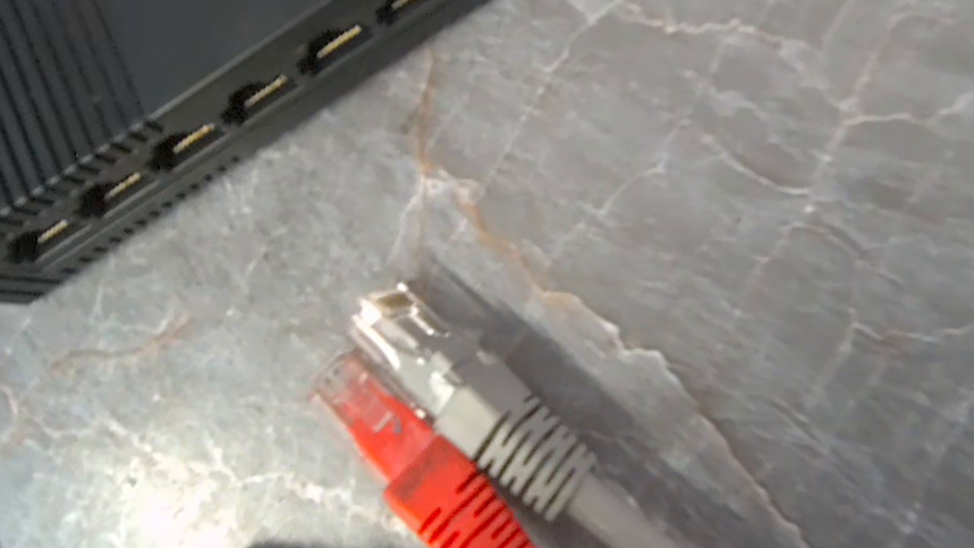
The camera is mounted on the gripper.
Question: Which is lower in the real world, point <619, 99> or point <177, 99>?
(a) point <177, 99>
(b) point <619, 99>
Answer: b

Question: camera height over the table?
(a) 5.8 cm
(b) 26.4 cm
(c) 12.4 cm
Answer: c

